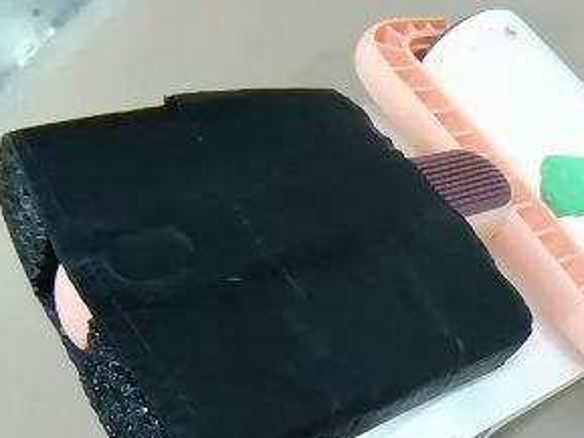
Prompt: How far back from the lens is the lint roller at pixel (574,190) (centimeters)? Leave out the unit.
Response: 18.5

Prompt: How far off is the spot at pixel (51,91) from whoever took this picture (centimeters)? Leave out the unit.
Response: 34.5

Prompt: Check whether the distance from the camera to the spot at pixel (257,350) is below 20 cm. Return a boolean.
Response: true

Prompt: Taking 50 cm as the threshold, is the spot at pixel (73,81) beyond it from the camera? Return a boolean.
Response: false

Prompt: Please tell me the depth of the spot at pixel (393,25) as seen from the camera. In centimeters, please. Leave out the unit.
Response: 22.1

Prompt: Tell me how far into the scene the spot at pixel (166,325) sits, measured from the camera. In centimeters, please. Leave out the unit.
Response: 11.7

